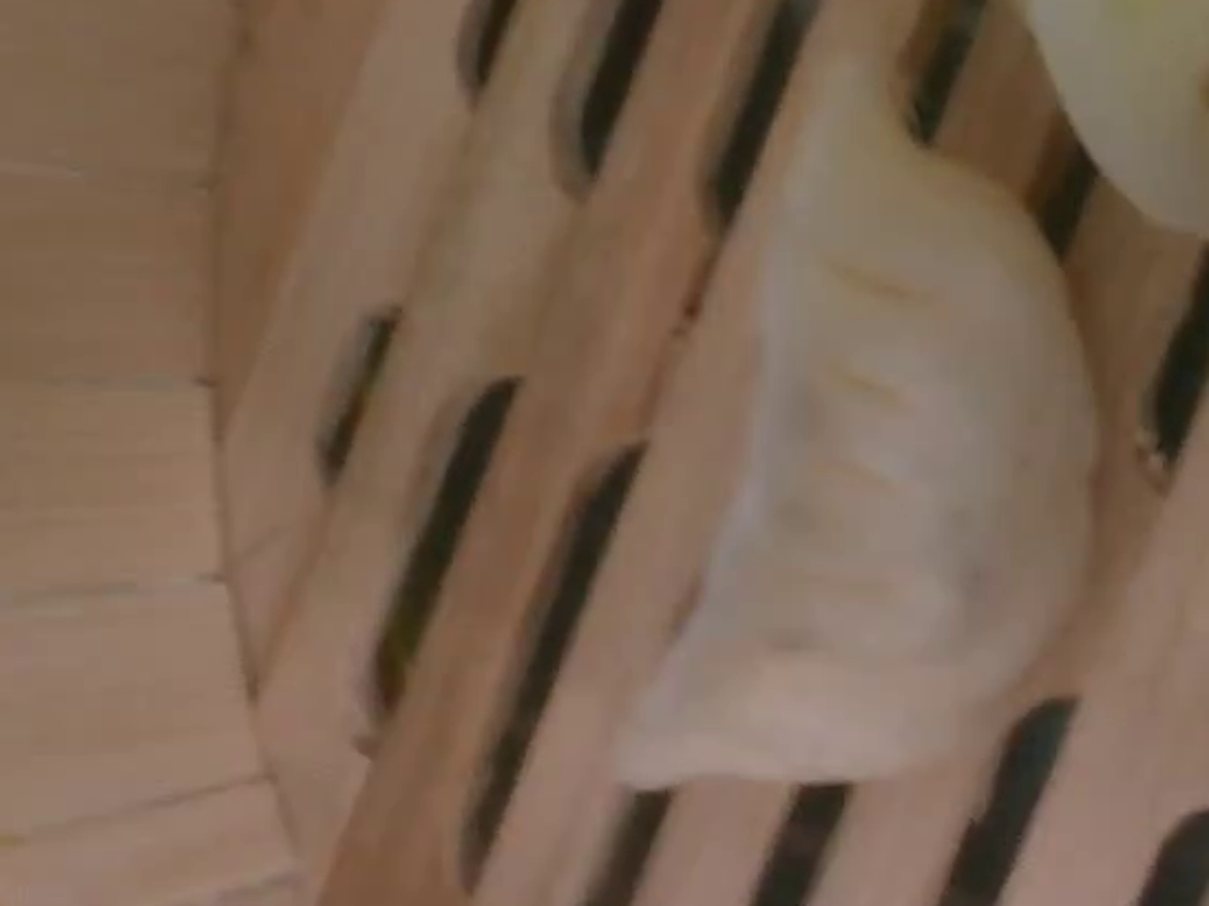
Q: Measure the width of the whitish dumpling at (x=891, y=584) from the image.
A: 2.8 centimeters
